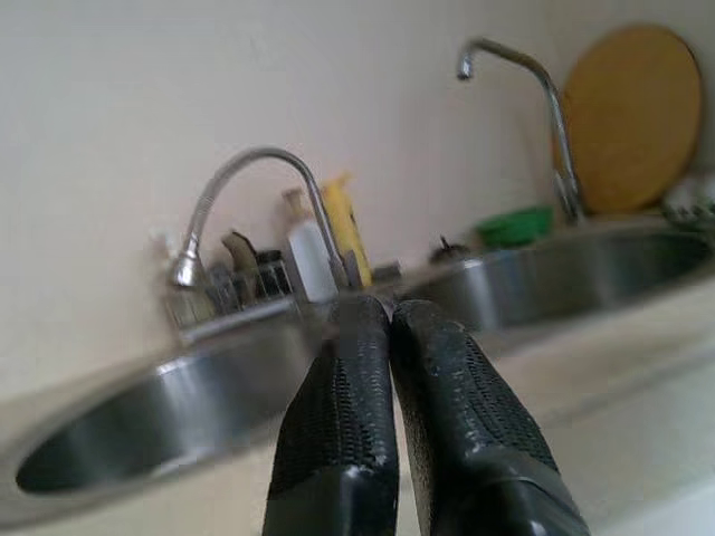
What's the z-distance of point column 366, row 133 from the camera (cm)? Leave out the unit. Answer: 80.8
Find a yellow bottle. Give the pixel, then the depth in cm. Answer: column 345, row 225, 76.1 centimeters
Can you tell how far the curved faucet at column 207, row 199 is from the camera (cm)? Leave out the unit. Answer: 56.1
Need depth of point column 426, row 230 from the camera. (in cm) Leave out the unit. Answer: 83.3
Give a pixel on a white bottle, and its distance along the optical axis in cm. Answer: column 304, row 246, 73.3 centimeters
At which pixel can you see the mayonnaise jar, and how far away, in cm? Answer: Mayonnaise jar not visible.
